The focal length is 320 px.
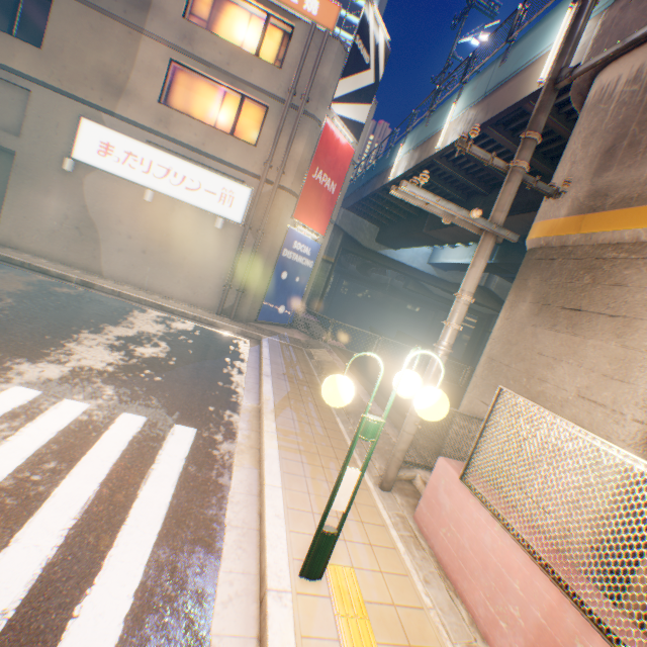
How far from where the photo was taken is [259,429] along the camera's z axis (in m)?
5.83

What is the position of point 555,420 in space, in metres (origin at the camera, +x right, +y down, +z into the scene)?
(2.09, 0.87, 2.91)

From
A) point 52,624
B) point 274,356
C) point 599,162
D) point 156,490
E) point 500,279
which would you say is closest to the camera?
point 52,624

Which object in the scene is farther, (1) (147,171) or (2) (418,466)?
(1) (147,171)

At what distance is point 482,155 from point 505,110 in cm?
729

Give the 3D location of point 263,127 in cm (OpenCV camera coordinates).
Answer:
(-235, -764, 1264)

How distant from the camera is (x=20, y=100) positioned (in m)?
11.3

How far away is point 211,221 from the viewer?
1291 centimetres

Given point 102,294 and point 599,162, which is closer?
point 599,162

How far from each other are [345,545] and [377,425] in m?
1.76

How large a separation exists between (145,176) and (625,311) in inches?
556

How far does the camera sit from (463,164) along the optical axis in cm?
1405

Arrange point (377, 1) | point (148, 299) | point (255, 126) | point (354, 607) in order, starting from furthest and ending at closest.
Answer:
1. point (377, 1)
2. point (255, 126)
3. point (148, 299)
4. point (354, 607)

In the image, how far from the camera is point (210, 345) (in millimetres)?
9688

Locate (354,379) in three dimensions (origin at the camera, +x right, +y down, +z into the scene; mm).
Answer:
(951, 1730, 9977)

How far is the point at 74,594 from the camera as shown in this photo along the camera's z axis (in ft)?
8.05

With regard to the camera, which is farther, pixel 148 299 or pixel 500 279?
pixel 500 279

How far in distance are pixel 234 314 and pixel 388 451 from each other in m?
9.27

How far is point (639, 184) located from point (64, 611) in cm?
773

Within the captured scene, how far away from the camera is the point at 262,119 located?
516 inches

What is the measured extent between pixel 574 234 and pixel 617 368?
2.32 meters

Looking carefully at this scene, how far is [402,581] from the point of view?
341 centimetres

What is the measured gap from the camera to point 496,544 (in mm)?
3230
